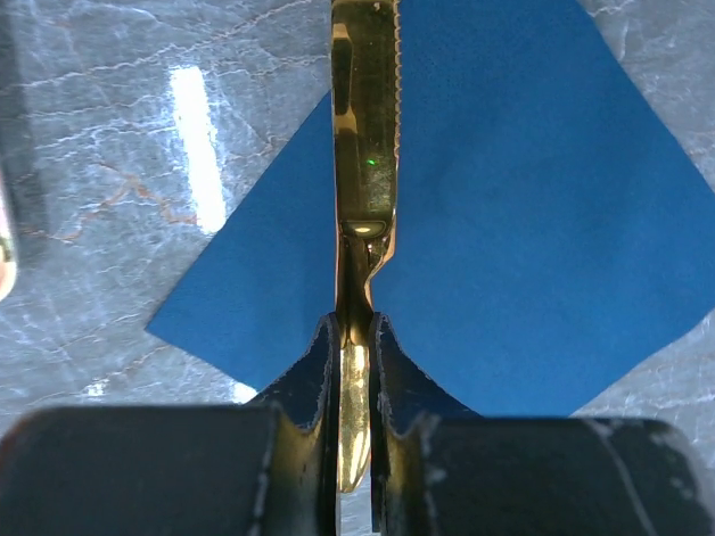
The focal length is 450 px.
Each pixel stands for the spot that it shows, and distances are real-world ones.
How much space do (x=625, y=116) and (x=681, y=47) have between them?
2.7 cm

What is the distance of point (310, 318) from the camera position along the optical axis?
0.196 metres

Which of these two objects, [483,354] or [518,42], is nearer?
[518,42]

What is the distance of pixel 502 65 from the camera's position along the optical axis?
0.153 m

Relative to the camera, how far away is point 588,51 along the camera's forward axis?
0.153 metres

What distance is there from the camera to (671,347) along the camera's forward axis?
0.730 feet

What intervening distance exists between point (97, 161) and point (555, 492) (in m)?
0.175

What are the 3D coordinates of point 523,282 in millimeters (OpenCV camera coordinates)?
(73, 7, 196)

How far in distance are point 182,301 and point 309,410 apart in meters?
0.129

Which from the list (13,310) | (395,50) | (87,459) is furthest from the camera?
(13,310)

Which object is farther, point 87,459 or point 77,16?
point 77,16

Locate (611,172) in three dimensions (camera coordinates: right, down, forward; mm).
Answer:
(101, -38, 175)

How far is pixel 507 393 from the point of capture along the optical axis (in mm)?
227

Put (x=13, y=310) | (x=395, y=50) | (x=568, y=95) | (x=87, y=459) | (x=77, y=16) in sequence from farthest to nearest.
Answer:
(x=13, y=310) > (x=568, y=95) > (x=77, y=16) > (x=395, y=50) > (x=87, y=459)

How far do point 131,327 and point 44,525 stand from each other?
18.0 centimetres

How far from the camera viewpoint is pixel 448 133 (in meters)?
0.163

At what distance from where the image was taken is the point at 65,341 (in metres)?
0.194

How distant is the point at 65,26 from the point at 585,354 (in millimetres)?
249

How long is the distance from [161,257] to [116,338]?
47mm

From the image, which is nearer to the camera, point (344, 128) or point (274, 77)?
point (344, 128)

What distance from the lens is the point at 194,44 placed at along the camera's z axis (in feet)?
0.474

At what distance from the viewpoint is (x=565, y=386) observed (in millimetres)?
228

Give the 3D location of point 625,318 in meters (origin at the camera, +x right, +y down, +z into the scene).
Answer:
(0.128, 0.024, 0.210)
